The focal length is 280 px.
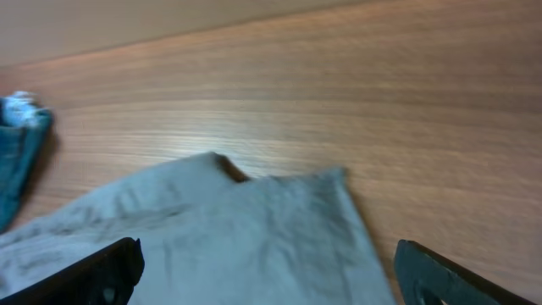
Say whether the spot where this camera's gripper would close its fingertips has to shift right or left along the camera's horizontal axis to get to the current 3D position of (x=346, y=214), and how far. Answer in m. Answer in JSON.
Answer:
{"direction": "right", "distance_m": 0.061}

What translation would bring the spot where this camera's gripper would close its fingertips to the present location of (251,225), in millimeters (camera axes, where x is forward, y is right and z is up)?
(151, -15, -31)

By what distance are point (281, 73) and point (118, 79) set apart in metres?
0.260

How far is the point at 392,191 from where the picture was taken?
20.4 cm

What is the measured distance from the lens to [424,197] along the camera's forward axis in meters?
0.194

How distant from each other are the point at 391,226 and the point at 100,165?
13.84 inches

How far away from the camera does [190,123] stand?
0.308 m

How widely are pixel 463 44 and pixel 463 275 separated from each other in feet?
0.683

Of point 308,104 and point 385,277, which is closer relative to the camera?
point 385,277

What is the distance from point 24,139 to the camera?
414 mm

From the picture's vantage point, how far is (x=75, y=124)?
41.0cm

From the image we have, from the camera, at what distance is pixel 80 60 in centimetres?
45.4

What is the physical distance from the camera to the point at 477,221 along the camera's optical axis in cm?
17.8

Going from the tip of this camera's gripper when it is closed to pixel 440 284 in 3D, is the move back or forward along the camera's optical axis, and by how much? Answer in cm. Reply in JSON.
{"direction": "back", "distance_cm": 2.3}

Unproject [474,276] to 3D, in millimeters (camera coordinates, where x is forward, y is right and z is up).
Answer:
(67, 51, -31)

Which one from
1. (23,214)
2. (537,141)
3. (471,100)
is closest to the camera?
(537,141)

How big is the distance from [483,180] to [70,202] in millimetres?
451

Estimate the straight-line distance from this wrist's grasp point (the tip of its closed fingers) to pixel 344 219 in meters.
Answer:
0.134

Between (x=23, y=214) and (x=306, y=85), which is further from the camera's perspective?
(x=23, y=214)

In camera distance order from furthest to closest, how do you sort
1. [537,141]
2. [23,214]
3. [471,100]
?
[23,214] > [471,100] > [537,141]

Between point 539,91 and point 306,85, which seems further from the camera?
point 306,85

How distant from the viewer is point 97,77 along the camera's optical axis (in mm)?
419

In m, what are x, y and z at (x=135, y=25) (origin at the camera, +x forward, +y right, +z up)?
(0.354, -0.172, 0.164)

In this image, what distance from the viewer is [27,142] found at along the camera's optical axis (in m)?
0.418

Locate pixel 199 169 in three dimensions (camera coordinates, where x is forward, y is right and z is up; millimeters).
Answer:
(287, -72, -18)

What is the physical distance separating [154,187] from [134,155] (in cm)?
6.3

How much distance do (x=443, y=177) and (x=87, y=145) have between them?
424 millimetres
